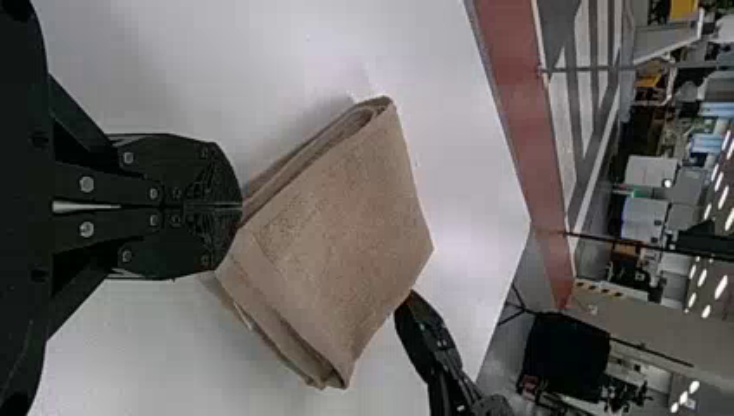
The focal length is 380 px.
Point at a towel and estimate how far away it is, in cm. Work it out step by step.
Pixel: (319, 269)
Edge pixels: (263, 337), (401, 129)
Size in the image = sqrt((401 - 263)^2 + (337 - 129)^2) = 250 px
Real size: about 20.4 cm
Distance = focal length * real size / size in the image = 380 * 20.4 / 250 = 31.0 cm
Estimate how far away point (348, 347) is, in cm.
32.6
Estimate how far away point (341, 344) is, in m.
0.32
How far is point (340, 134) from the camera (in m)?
0.30
